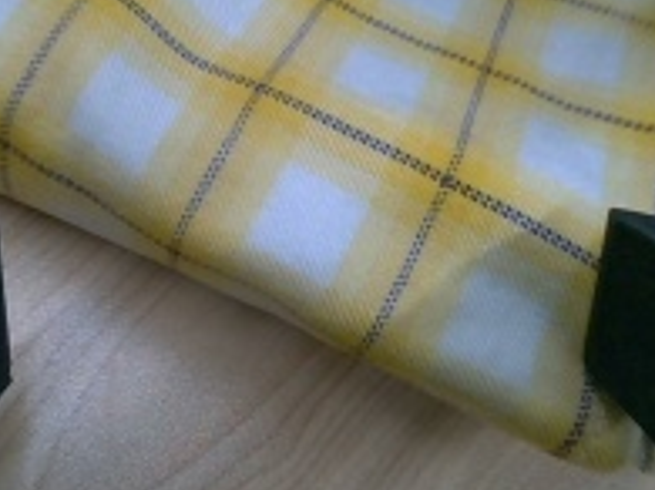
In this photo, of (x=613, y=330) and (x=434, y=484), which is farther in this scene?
(x=434, y=484)

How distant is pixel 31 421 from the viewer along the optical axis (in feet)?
0.360

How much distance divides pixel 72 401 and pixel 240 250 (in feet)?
0.119

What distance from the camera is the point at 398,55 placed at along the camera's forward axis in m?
0.133

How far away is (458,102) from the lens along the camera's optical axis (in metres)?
0.130

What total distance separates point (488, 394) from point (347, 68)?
2.27 inches

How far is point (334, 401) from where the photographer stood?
0.415 feet

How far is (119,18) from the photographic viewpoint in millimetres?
112

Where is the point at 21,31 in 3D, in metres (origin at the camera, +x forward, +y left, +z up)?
(0.108, 0.048, 0.034)

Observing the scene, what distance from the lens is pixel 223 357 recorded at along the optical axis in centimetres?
12.3

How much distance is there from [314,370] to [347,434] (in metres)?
0.012

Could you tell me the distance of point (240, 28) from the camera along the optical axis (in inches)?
4.78

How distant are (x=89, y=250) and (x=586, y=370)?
0.261ft

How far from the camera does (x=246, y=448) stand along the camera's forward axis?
4.68 inches

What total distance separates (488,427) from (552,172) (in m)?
0.046

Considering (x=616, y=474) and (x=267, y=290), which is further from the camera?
(x=616, y=474)

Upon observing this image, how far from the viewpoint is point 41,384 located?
112mm

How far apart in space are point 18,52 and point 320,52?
51 millimetres

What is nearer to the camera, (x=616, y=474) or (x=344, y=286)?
(x=344, y=286)

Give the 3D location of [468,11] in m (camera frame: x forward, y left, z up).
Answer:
(0.146, -0.027, 0.046)

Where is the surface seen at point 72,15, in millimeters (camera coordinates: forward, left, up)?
(110, 41, 37)
